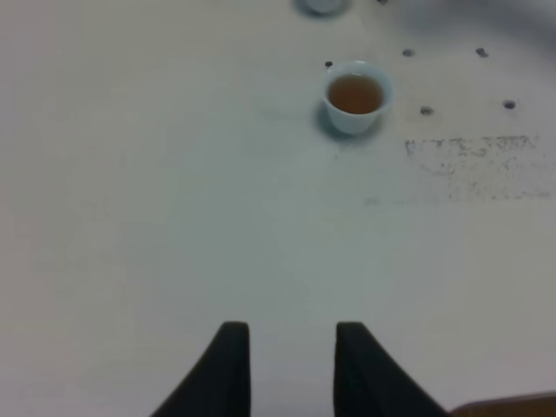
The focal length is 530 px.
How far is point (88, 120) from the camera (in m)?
0.431
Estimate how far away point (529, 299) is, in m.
0.357
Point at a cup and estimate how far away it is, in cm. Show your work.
Location: (350, 123)
Opposite edges: (358, 61), (358, 133)
Apparent size = 133 - 61 = 72 px
Real size ≈ 5.6 cm
Distance from the camera = focal length × real size / apparent size = 530 × 5.6 / 72 = 41.2 cm
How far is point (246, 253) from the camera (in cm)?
37.1
